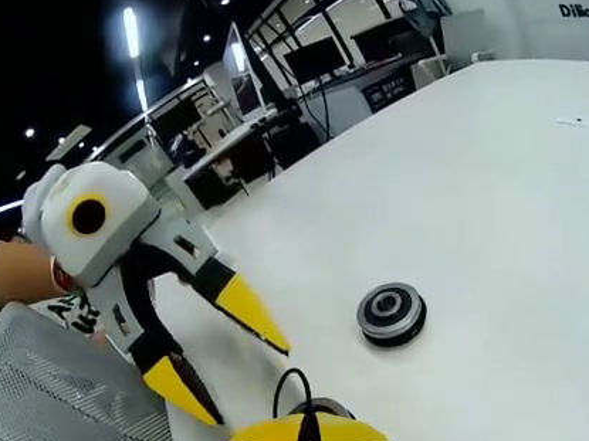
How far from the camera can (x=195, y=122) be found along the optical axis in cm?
340.0

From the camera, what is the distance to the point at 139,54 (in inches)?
120.62

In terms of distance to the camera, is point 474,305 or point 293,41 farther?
point 293,41

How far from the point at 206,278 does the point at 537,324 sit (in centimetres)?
19.6

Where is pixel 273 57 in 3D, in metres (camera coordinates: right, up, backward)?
(-0.361, 2.779, -4.541)

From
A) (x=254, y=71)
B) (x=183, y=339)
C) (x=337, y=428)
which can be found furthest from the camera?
(x=254, y=71)

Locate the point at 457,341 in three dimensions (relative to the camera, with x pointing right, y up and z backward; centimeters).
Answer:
(9.6, -6.7, -14.6)

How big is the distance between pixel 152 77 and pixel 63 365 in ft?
16.784

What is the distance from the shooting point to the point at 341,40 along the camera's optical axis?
3.641 m

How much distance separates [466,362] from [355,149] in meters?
0.447

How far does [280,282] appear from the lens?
0.291 m

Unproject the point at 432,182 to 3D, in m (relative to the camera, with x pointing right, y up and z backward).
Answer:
(0.150, 0.047, -0.308)

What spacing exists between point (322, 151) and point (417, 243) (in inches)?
16.48

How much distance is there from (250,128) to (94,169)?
1.780 feet

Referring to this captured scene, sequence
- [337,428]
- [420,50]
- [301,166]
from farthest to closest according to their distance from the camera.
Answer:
[420,50]
[301,166]
[337,428]

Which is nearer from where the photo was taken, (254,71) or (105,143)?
(254,71)

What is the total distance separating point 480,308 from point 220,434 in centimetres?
19.7

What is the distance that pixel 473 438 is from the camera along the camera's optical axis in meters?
0.095

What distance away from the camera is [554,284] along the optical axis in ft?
0.439

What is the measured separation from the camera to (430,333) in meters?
0.160

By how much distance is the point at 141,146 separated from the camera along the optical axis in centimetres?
498.5

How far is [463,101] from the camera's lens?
498 mm

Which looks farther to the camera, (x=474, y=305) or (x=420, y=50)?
(x=420, y=50)
